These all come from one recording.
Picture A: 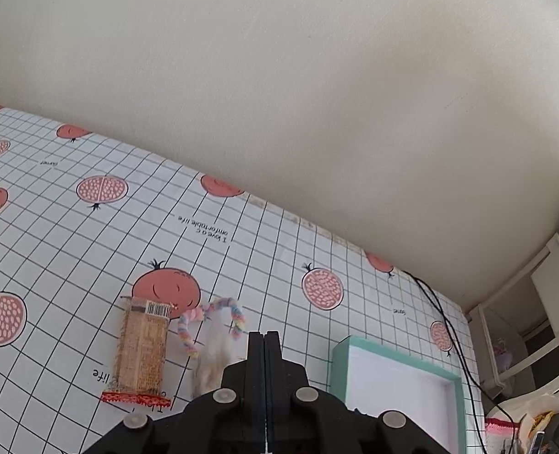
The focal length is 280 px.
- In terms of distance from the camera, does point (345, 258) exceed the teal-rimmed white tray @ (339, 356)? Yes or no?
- Yes
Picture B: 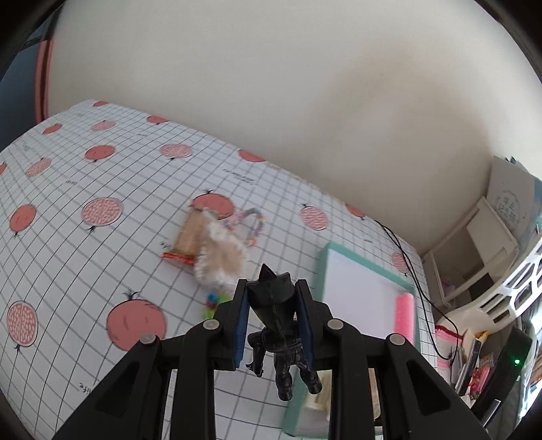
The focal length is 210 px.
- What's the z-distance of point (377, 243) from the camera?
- 0.456 m
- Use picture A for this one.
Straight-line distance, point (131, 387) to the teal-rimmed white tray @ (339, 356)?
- 0.213 m
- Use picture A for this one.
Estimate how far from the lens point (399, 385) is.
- 0.296 m
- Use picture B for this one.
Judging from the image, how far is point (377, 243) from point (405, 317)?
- 0.281 m
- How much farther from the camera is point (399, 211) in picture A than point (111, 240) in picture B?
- 0.264 m
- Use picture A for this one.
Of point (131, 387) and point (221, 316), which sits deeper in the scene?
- Point (221, 316)
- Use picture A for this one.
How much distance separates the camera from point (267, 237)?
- 0.391 m
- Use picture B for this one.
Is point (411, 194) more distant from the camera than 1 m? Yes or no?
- No
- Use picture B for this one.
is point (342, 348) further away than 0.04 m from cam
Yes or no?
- Yes
